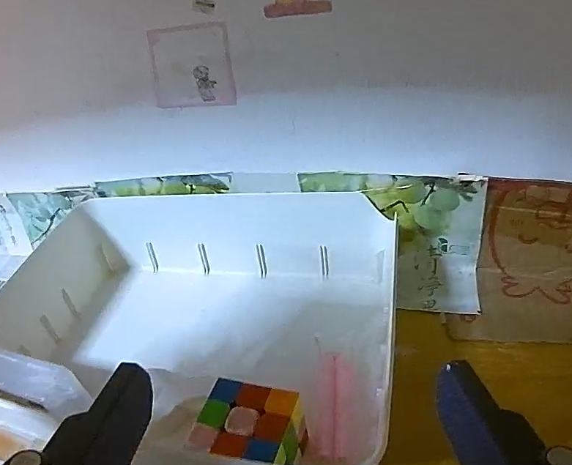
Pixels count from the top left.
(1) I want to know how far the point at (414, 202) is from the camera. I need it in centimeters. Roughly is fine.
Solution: 36 cm
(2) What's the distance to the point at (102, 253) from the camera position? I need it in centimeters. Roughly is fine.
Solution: 45 cm
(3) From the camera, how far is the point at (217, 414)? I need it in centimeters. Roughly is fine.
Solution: 24 cm
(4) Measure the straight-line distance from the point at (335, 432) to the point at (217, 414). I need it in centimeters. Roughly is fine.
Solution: 8 cm
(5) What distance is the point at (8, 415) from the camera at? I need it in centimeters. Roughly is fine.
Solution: 23 cm
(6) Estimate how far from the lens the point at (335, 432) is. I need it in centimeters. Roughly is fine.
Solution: 27 cm
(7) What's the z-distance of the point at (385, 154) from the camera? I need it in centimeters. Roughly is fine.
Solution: 35 cm
